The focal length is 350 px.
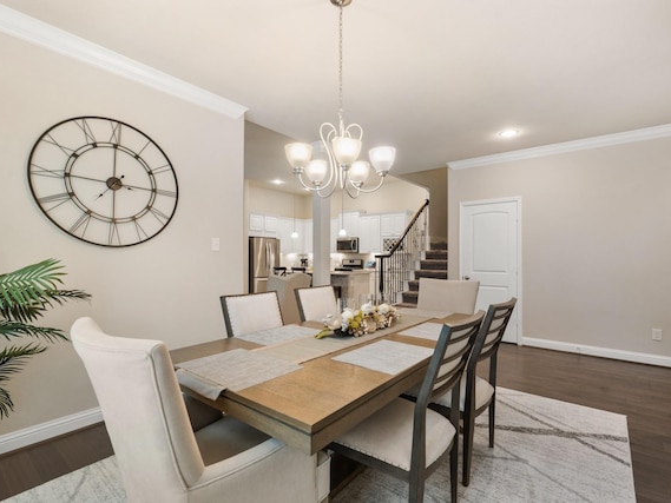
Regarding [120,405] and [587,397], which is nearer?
[120,405]

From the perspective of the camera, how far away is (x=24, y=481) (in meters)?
1.91

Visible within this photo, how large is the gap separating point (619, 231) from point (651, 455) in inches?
108

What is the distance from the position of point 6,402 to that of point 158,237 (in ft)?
4.43

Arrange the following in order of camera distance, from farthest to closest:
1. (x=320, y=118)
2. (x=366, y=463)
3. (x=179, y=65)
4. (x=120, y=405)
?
(x=320, y=118), (x=179, y=65), (x=366, y=463), (x=120, y=405)

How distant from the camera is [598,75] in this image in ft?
8.80

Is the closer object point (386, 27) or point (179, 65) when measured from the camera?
point (386, 27)

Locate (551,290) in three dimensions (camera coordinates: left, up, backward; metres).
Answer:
(-2.78, -0.50, -4.41)

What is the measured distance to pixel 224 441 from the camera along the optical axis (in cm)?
143

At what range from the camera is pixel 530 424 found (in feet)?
8.11

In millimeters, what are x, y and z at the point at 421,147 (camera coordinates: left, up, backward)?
(-1119, 1346, -4482)

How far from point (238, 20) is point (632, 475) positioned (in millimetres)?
3507

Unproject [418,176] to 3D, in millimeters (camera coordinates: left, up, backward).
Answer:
(-1671, 1525, -6980)

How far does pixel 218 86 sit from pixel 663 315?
16.7 feet

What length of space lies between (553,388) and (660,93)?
9.08ft

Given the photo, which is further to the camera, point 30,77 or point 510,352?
point 510,352

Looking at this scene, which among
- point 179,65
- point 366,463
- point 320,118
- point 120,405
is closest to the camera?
point 120,405

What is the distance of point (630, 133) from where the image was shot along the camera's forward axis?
3853 mm

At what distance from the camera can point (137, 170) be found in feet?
8.89

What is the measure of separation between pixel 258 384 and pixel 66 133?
2.25m

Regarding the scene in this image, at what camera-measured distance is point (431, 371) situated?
1341 millimetres

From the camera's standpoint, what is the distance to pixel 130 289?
2.66m

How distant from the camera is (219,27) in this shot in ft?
7.26
